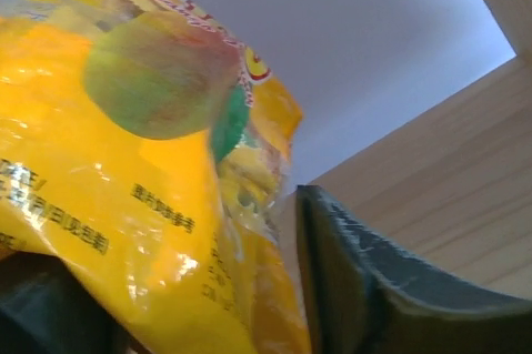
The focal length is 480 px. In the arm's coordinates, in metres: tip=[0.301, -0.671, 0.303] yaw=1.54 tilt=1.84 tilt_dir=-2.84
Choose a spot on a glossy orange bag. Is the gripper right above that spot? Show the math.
Glossy orange bag: at (47, 134)
Going straight down, the gripper lands at: (222, 197)
Error right in the image ≈ -0.052 m
Error up in the image ≈ -0.047 m, after correcting for the viewing angle (in raw pixels, the point is above the landing spot)
Image right, in the arm's axes = (cos(yaw), sin(yaw)) = (cos(1.54), sin(1.54)) = (0.031, 1.000)
Image up, in the arm's axes = (-sin(yaw), cos(yaw)) = (-1.000, 0.031)
Move = error right · image right + error up · image up = -0.052 · (0.031, 1.000) + (-0.047) · (-1.000, 0.031) = (0.045, -0.053) m
New position = tip + move = (0.301, -0.671) + (0.045, -0.053) = (0.346, -0.724) m
Distance to move = √(0.045² + (-0.053)²) = 0.070 m
Lined up (within 0.02 m)? 0.070 ≥ 0.02, so no
